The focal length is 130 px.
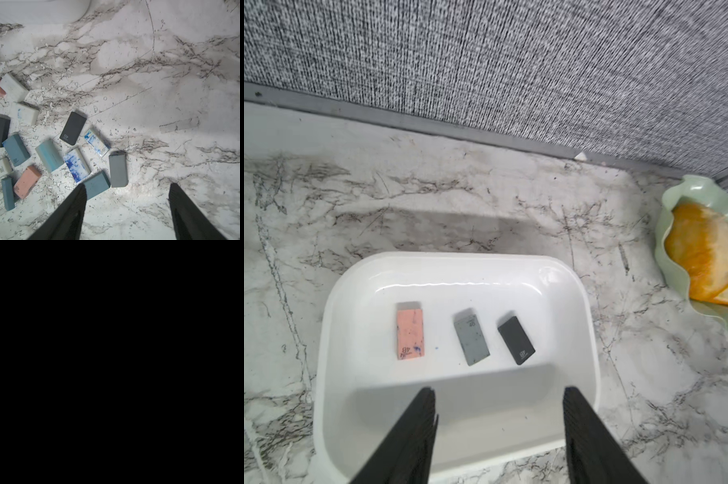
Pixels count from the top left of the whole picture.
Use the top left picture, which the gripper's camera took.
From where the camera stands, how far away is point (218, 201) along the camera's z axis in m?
0.190

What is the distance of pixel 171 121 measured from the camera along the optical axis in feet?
0.661

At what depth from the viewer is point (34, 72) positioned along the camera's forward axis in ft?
0.788

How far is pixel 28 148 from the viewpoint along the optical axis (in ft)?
0.789

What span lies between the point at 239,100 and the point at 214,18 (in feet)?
0.399

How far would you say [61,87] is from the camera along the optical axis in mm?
232

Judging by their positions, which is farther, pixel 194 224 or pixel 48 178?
pixel 48 178

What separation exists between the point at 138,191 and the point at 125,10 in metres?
0.269

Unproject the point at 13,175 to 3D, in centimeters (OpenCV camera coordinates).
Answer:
(-18.0, 8.9, 24.5)

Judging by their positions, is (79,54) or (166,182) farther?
(79,54)

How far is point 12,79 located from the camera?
23.7 centimetres

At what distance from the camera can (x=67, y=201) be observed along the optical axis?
7.9cm

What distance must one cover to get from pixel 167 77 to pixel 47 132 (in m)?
0.214

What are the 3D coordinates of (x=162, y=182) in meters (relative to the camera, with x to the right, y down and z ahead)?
(0.066, 0.088, 0.203)

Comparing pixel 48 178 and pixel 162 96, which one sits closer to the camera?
pixel 162 96

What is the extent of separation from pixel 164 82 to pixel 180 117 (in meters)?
0.057

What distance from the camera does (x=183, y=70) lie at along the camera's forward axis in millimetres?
198

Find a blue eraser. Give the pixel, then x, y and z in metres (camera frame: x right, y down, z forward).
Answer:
[97,184], at (-0.033, 0.092, 0.211)
